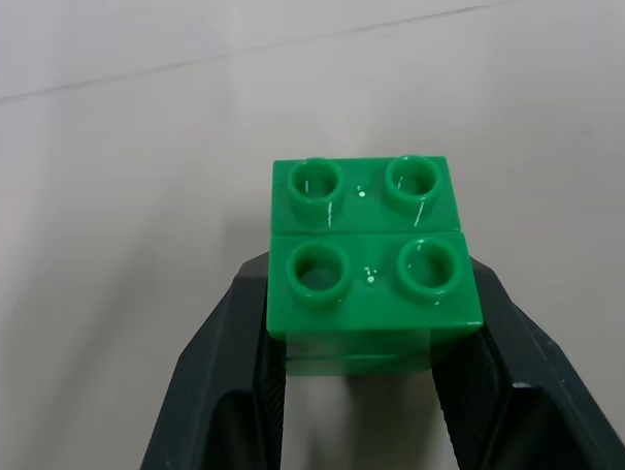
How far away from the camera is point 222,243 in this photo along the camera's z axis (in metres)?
0.108

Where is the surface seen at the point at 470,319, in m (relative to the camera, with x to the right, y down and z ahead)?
(0.025, 0.013, 0.063)

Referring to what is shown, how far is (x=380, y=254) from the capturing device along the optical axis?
2.74 inches

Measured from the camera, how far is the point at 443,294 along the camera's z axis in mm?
63

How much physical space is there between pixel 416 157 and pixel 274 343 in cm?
4.3

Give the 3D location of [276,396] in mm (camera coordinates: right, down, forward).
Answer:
(-6, 28, 70)

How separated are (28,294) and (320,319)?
0.282 ft

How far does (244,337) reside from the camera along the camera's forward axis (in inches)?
2.52

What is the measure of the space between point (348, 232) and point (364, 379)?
3.6 centimetres

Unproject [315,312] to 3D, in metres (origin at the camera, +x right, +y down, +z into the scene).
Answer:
(0.000, 0.012, 0.065)

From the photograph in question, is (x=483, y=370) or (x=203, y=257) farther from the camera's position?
(x=203, y=257)

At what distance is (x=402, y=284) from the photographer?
0.209ft

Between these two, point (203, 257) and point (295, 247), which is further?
point (203, 257)

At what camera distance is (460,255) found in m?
0.070

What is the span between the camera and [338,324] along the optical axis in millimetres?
64

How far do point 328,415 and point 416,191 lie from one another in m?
0.051

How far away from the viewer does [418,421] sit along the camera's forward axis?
0.085m

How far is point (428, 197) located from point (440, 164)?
0.011 m

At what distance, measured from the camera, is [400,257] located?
6.6 cm

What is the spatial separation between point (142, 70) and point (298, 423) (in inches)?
5.01
